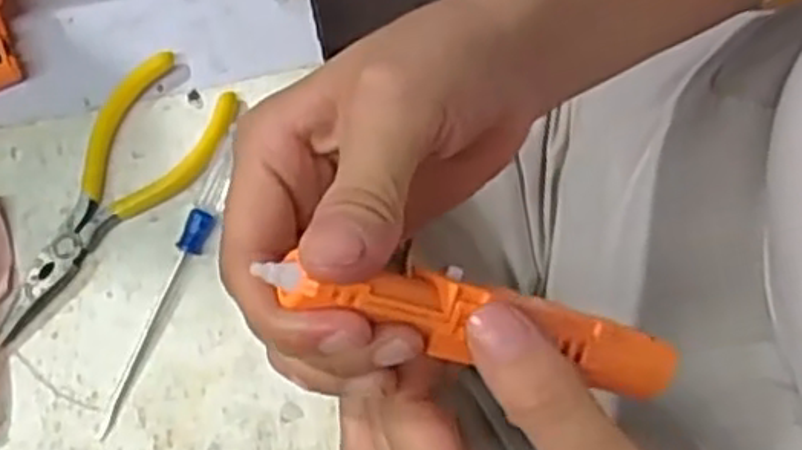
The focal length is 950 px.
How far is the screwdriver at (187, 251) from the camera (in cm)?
35.9
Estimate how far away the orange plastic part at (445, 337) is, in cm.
24.3
